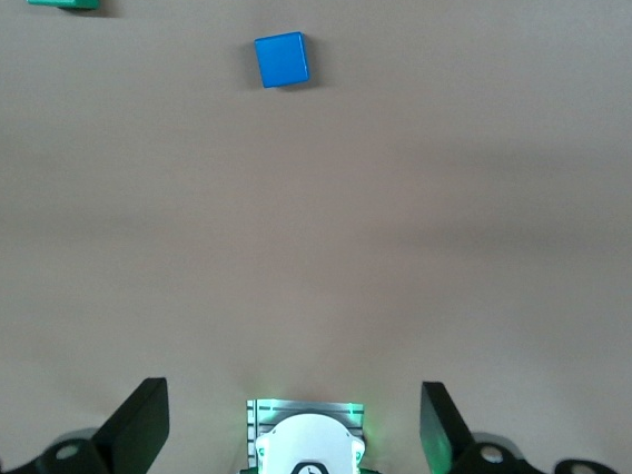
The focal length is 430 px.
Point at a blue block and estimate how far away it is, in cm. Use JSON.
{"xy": [282, 53], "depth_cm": 45.3}
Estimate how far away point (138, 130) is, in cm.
52.8
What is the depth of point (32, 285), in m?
0.614
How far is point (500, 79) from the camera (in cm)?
50.9
